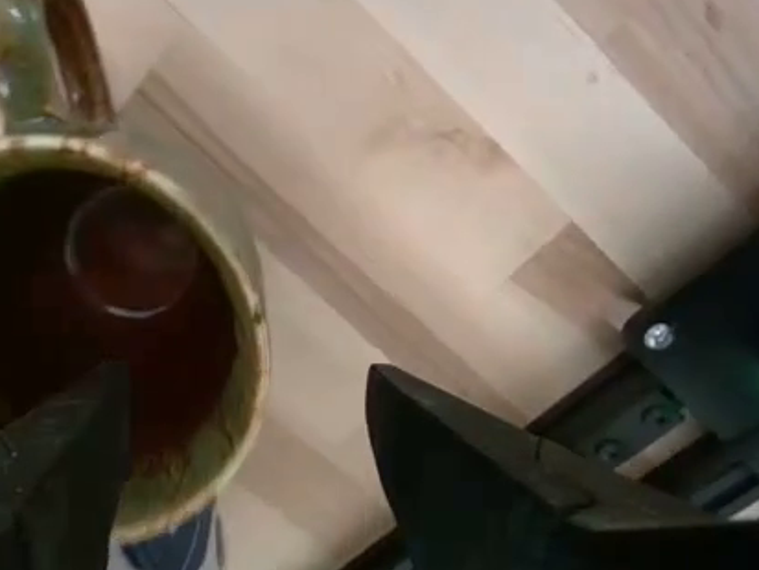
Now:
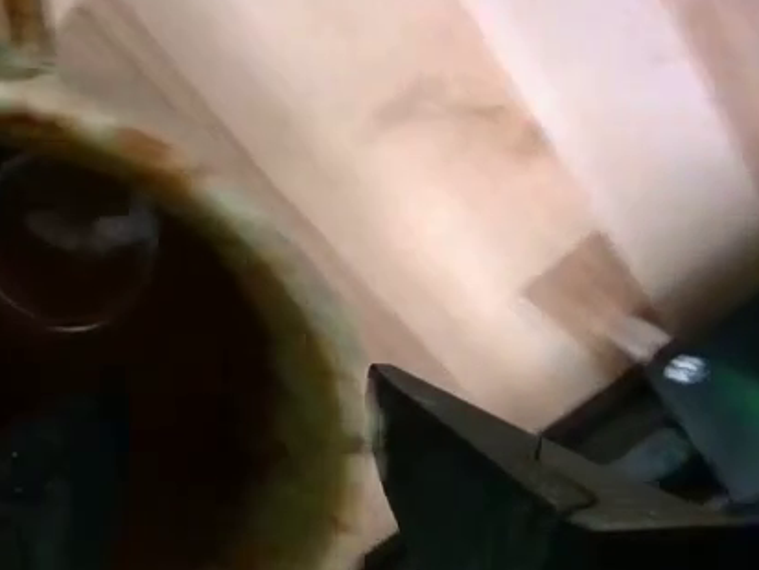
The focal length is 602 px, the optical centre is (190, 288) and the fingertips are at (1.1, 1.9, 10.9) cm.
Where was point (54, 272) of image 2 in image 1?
[129, 273]
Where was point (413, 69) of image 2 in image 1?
[383, 109]
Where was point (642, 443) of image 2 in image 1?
[636, 408]
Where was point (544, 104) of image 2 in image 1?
[494, 124]
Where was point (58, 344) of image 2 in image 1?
[132, 325]
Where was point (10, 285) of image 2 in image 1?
[100, 283]
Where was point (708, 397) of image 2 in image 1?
[691, 362]
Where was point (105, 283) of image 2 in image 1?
[165, 280]
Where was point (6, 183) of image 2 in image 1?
[92, 208]
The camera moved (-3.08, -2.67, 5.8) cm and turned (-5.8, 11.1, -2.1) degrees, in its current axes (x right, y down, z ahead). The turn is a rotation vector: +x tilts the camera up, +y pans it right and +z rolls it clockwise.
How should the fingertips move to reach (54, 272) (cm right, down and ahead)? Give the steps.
In image 1: (129, 273)
Lens distortion: small
Without the rotation = (129, 273) rotated by (5.8, -11.1, 2.1) degrees = (8, 205)
Parallax in y = 205 - 272 = -67 px
Pixels from centre = 205 - 288 = -83 px
Depth = (focal length × move down - pixels from centre × move ahead) / parallax = (602 × (-2.67) - (-83) × 5.8) / (-67) = (-1607.34 - (-481.4)) / (-67) = -1125.94 / (-67) = 16.8 cm
Right of the camera = (x - centre x) × depth / focal length = (54 - 190) × 16.8 / 602 = -3.8 cm
Down from the camera = (y - centre y) × depth / focal length = (272 - 288) × 16.8 / 602 = -0.4 cm
From the fingertips = (right, down, depth) - fingertips = (-3.8, -0.4, 16.8) - (1.1, 1.9, 10.9) = (-4.9, -2.3, 5.9) cm
Would the fingertips close on that exact spot? no
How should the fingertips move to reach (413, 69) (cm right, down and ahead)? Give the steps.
In image 1: (383, 109)
Lens distortion: small
Without the rotation = (383, 109) rotated by (5.8, -11.1, 2.1) degrees = (272, 55)
Parallax in x = 272 - 413 = -141 px
Pixels from centre = 272 - 190 = 82 px
Depth = (focal length × move right - pixels from centre × move ahead) / parallax = (602 × (-3.08) - 82 × 5.8) / (-141) = (-1854.16 - 475.6) / (-141) = -2329.76 / (-141) = 16.5 cm
Right of the camera = (x - centre x) × depth / focal length = (413 - 190) × 16.5 / 602 = 6.1 cm
Down from the camera = (y - centre y) × depth / focal length = (69 - 288) × 16.5 / 602 = -6.0 cm
From the fingertips = (right, down, depth) - fingertips = (6.1, -6.0, 16.5) - (1.1, 1.9, 10.9) = (5.0, -7.9, 5.6) cm
Would the fingertips close on that exact spot? no
